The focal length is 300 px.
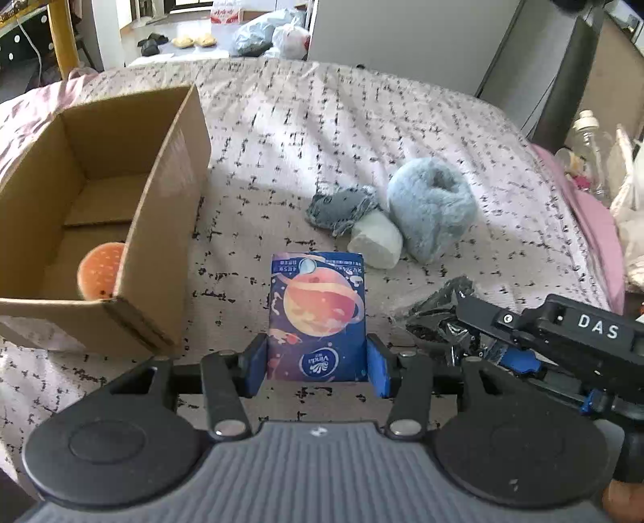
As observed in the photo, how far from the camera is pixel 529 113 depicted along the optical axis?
88.2 centimetres

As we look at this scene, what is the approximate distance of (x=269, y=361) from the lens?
12.2 centimetres

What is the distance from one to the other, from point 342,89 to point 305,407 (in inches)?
16.86

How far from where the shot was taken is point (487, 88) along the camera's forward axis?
1141mm

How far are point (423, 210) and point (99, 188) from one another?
30.4 cm

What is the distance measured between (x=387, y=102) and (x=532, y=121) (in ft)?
3.162

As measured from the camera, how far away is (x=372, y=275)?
0.233m

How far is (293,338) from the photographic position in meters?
0.125

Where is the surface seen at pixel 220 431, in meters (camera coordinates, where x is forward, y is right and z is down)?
(0.058, -0.022, 0.037)

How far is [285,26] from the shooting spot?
3.454 feet

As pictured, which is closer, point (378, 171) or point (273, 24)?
point (378, 171)

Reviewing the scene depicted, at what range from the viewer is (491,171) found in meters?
0.343

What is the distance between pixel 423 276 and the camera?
0.249 metres

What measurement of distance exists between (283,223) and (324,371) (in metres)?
0.152

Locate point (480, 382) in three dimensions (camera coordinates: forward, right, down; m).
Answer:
(0.076, 0.049, 0.034)

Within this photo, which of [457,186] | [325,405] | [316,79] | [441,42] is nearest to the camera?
[325,405]

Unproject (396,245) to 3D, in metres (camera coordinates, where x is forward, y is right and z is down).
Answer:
(0.226, 0.061, -0.018)

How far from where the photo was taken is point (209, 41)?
136.2 centimetres

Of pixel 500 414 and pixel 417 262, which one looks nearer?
pixel 500 414

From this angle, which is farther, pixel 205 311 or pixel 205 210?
pixel 205 210

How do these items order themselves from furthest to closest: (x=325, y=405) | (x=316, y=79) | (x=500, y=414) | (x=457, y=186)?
(x=316, y=79)
(x=457, y=186)
(x=325, y=405)
(x=500, y=414)

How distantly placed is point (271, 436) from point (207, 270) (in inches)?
6.93

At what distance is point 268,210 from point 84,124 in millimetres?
202
